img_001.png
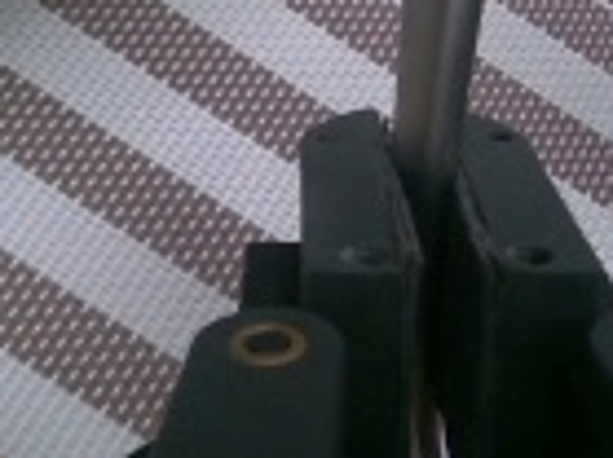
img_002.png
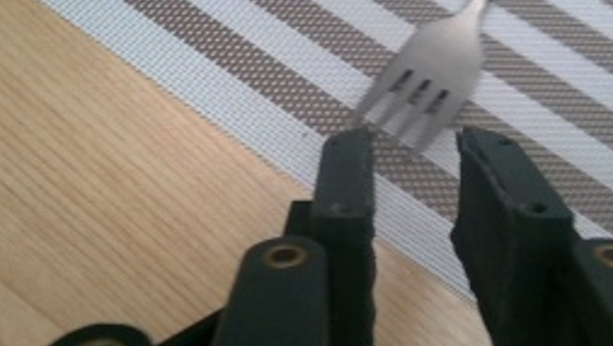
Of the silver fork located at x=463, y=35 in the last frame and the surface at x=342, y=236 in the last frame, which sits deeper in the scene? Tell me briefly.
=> The silver fork located at x=463, y=35 in the last frame, by depth.
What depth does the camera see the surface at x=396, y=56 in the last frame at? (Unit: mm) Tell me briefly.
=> 152 mm or so.
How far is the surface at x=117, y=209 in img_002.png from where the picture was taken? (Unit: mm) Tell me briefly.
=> Looks like 143 mm.
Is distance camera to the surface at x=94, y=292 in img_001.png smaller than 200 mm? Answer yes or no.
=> Yes
